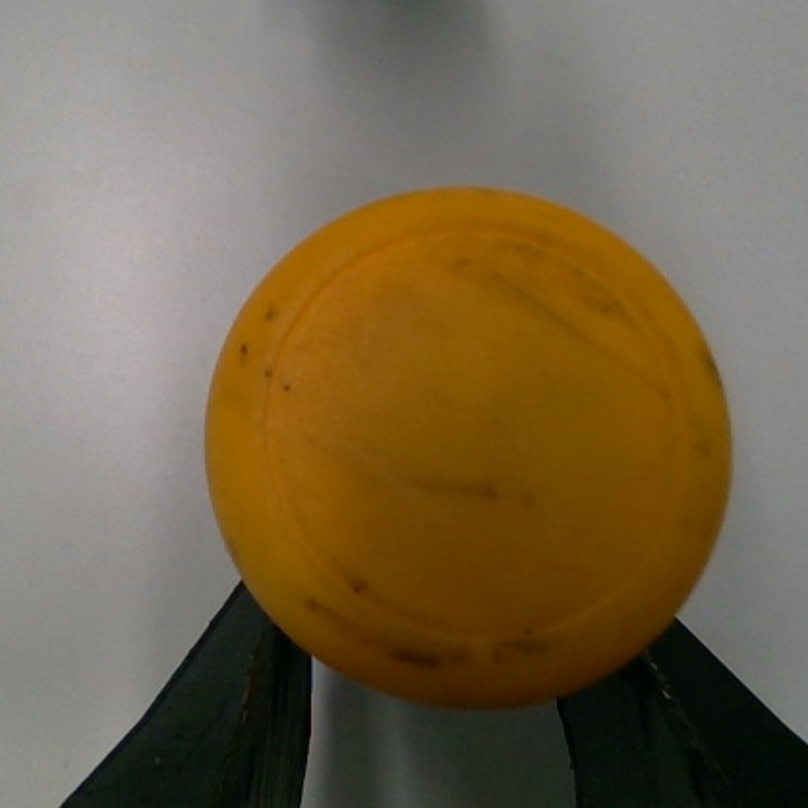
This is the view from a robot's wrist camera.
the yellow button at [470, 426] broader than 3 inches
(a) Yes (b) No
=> (b)
